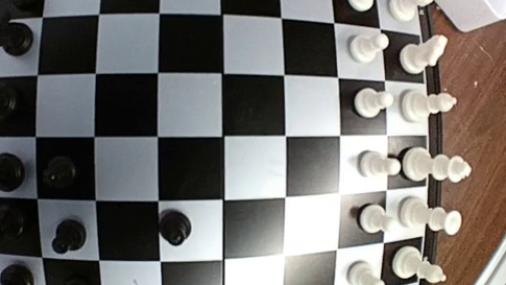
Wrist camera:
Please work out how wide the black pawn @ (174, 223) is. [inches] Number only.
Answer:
0.6
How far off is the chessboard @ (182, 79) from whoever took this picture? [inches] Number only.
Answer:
6.8
